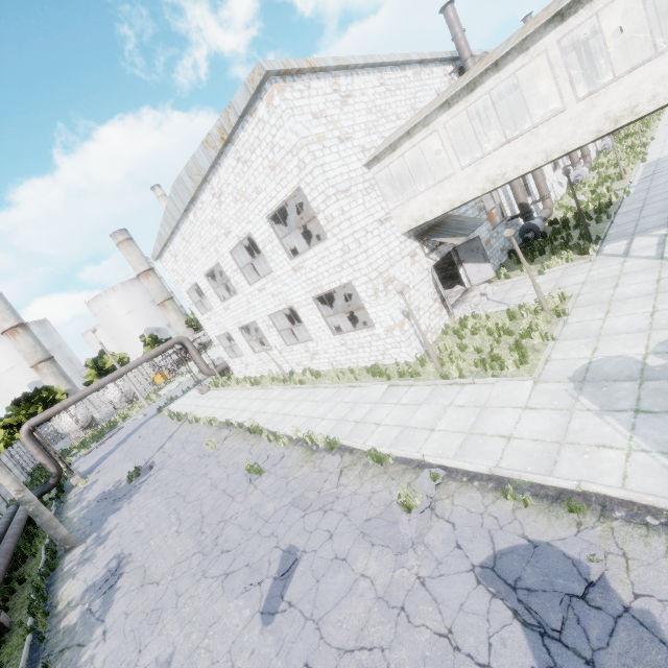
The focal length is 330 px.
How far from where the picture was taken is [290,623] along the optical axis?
19.8 ft

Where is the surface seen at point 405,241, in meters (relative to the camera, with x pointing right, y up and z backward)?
(2.96, 3.82, -13.80)

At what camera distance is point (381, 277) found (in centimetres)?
1261

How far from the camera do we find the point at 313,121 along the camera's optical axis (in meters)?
11.6

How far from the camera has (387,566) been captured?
6.07 metres

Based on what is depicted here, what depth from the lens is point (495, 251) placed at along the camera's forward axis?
18562 mm

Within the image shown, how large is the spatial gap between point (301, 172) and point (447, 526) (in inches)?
450

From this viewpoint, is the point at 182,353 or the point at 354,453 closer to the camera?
the point at 354,453

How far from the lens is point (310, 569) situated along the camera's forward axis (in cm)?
687

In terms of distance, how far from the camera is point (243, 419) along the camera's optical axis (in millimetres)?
17484

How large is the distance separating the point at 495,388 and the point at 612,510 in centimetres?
412

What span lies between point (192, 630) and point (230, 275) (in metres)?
15.9

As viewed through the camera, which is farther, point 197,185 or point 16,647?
point 197,185

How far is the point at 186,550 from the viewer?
966cm

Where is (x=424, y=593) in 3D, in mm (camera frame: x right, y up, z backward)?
(1443, -4147, -5340)

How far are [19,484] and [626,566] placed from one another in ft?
61.8

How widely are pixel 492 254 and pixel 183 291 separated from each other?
21.4m

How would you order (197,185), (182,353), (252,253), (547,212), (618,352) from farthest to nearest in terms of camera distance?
(182,353) > (252,253) > (547,212) > (197,185) > (618,352)

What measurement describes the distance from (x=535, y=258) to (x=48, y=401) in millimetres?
68990

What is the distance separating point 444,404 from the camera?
9641 millimetres

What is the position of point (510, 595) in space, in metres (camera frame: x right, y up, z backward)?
(2.49, -3.68, -4.71)

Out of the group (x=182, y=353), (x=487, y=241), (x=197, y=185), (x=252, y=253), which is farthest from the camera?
(x=182, y=353)
